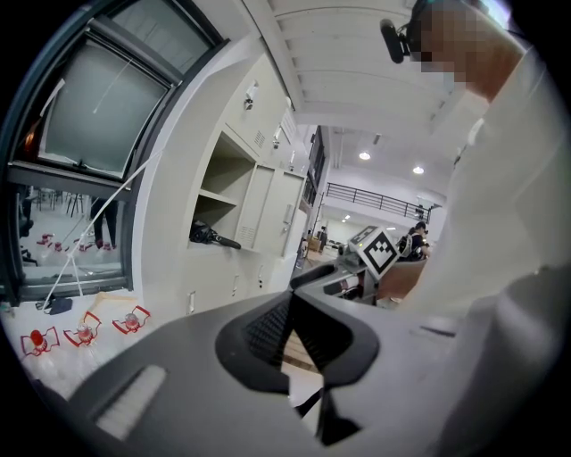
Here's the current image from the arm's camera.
For this image, determine the depth of the spot at pixel 341,142.

Roughly 4.95 metres from the viewpoint.

Of the two, the spot at pixel 378,155 and the spot at pixel 293,208, which is closest to the camera?

The spot at pixel 293,208, by the look of it.

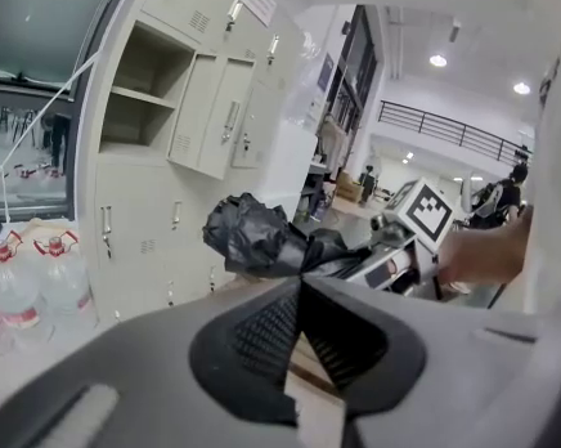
For this image, determine the depth of the spot at pixel 224,104.

Roughly 0.56 metres from the viewpoint.

Of the two, the spot at pixel 391,113 and the spot at pixel 344,10, which is closest to the camera?

The spot at pixel 344,10, by the look of it.

